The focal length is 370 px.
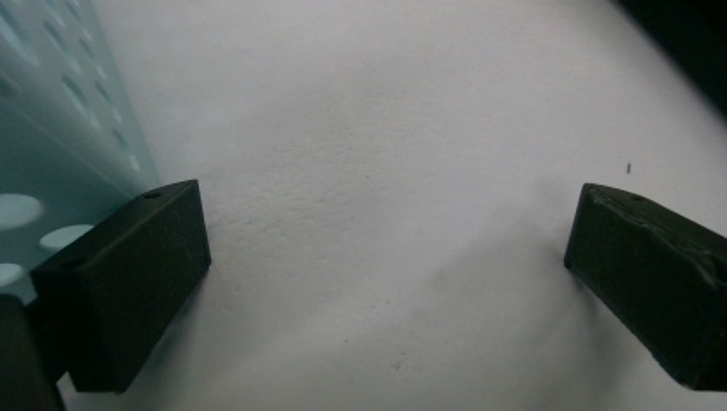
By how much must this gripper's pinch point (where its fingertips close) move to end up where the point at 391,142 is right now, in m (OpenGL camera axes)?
(-0.001, 0.021, 0.000)

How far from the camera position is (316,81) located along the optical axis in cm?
12.0

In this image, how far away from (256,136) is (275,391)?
0.070 m

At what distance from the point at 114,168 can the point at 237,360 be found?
50 millimetres

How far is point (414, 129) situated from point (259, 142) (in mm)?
47

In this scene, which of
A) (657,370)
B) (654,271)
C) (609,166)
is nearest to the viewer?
(654,271)

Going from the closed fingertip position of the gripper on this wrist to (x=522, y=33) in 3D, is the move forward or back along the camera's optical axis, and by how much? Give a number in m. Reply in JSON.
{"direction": "forward", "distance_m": 0.021}

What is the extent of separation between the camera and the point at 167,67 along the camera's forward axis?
0.398 feet

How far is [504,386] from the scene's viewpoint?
86 mm

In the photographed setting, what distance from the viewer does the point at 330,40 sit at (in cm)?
12.8

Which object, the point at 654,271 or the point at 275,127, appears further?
the point at 275,127

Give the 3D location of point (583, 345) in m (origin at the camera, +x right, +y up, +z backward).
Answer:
(0.054, -0.034, -0.090)

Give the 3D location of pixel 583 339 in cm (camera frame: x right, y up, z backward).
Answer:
(5.4, -3.3, -9.0)

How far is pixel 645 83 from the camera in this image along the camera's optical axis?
0.411ft

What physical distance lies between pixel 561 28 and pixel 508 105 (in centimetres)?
4.4

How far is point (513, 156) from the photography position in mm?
111

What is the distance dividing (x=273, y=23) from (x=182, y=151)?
57 mm

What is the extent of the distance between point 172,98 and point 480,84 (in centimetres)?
9.9

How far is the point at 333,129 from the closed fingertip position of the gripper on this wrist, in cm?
3.2

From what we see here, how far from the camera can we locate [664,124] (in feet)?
0.388

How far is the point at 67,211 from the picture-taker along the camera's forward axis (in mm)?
67

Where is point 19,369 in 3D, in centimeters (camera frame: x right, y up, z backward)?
(-4.3, -2.0, -4.6)

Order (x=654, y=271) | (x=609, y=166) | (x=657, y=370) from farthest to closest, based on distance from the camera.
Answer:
(x=609, y=166) > (x=657, y=370) > (x=654, y=271)

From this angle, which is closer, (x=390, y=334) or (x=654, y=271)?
(x=654, y=271)

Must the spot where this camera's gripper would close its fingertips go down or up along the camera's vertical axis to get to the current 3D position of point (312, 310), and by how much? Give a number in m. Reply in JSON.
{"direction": "down", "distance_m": 0.024}

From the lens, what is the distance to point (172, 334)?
0.089m

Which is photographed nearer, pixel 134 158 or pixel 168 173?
pixel 134 158
